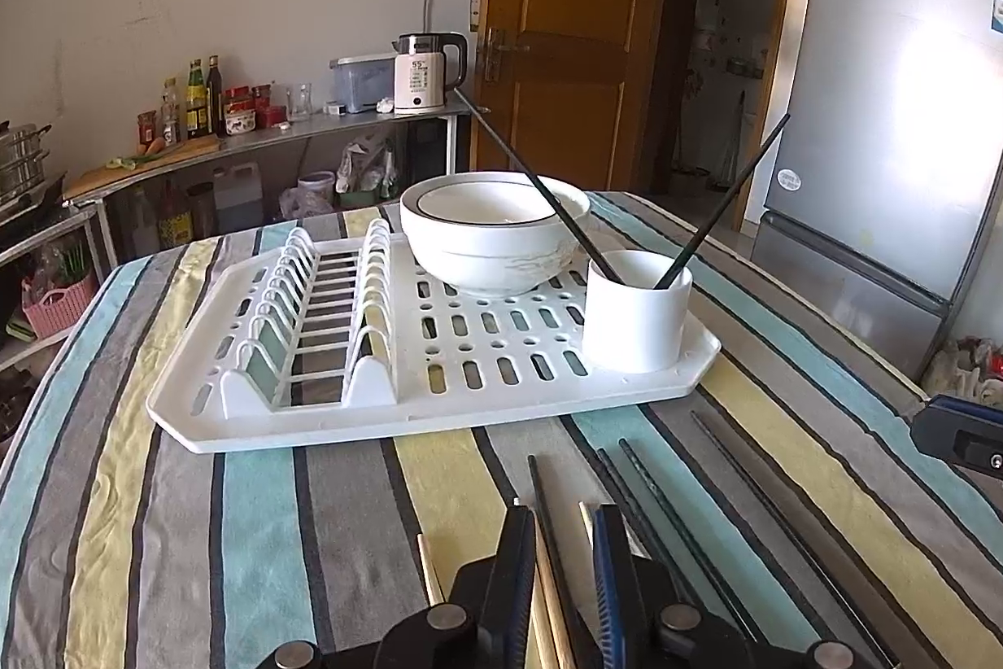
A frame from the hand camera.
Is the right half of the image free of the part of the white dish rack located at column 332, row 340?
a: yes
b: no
a
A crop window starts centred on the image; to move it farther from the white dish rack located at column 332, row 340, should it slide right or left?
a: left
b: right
b
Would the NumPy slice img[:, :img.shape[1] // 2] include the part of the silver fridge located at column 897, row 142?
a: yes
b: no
b
